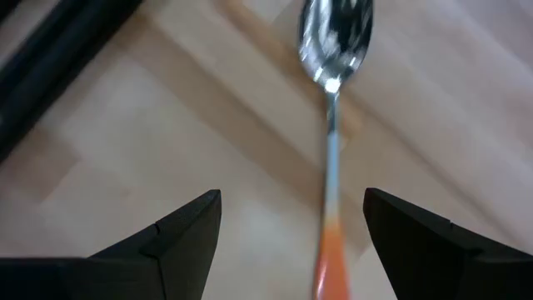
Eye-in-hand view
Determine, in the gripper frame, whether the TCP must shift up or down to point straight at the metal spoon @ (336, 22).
up
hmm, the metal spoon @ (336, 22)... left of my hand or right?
right
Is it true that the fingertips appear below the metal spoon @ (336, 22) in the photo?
yes
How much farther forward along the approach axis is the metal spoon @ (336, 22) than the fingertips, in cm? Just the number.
7.4
